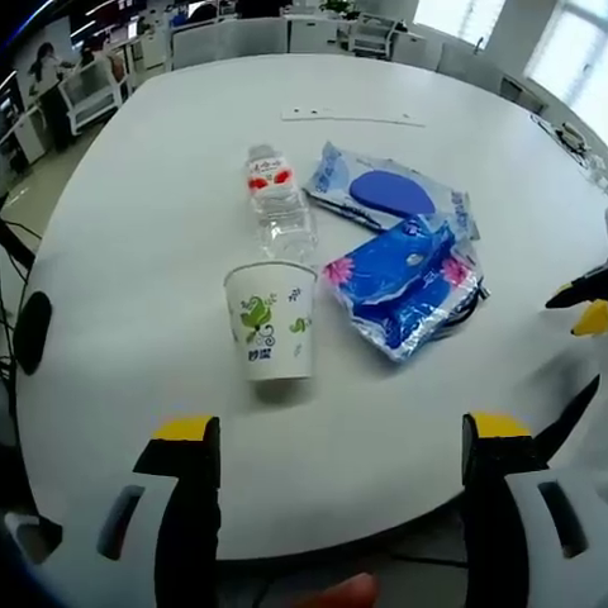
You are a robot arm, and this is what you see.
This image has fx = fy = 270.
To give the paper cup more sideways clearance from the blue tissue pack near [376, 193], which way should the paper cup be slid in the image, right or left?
Left.
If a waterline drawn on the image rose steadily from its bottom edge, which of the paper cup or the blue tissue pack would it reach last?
The blue tissue pack.
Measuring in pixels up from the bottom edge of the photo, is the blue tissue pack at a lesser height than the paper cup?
No.
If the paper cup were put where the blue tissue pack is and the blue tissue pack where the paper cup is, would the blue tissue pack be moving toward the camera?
Yes.
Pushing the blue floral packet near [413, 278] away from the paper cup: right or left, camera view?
Right.
